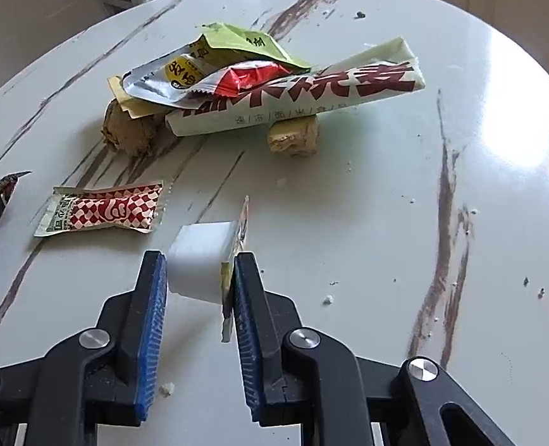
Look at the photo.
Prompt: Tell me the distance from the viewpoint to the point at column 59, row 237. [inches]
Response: About 7.6 inches from the camera.

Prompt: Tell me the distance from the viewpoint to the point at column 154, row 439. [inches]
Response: About 4.9 inches from the camera.

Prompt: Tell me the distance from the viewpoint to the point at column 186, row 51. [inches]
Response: About 8.8 inches from the camera.

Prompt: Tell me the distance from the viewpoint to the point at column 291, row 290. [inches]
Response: About 6.2 inches from the camera.

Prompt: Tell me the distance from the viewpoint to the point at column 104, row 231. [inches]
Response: About 7.6 inches from the camera.

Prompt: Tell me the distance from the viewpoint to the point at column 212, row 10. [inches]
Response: About 13.5 inches from the camera.

